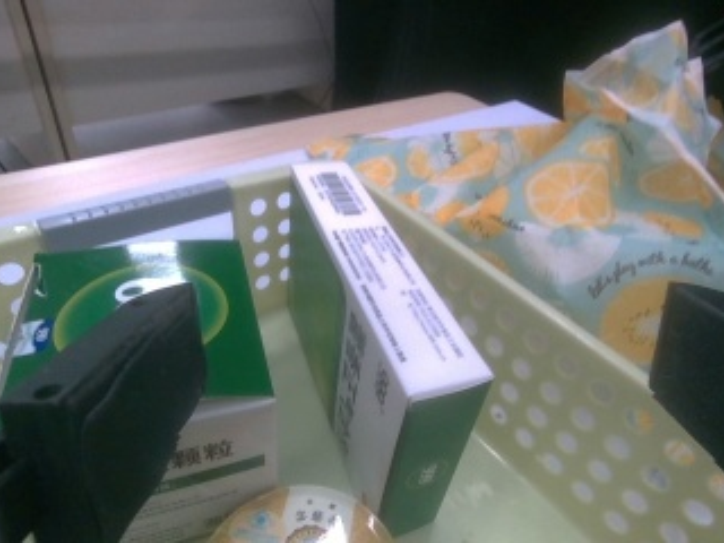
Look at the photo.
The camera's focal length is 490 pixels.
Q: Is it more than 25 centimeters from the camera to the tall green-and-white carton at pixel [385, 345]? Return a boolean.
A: False
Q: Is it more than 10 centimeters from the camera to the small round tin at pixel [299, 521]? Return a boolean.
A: True
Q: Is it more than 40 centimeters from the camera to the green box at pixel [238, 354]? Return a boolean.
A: False
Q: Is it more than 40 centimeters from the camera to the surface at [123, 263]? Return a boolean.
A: False
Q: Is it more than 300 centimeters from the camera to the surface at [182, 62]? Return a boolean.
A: False
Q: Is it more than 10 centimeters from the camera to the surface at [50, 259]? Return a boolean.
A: True
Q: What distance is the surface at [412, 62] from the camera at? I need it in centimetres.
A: 132.1 centimeters
